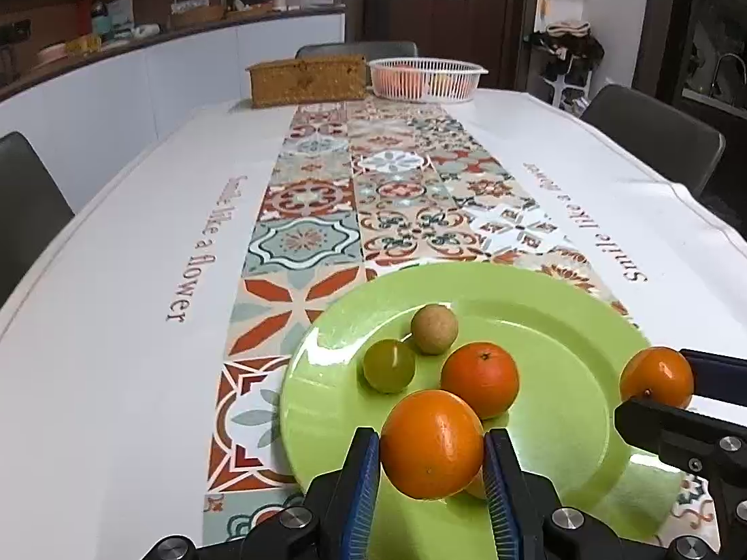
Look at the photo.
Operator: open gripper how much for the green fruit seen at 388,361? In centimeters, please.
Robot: 2.8 cm.
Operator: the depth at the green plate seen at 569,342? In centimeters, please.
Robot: 25.6 cm.
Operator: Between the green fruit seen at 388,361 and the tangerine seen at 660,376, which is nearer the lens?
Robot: The tangerine.
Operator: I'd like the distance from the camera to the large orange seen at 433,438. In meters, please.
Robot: 0.112 m.
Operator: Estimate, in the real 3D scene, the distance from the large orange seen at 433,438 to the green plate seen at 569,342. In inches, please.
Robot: 6.7 in.
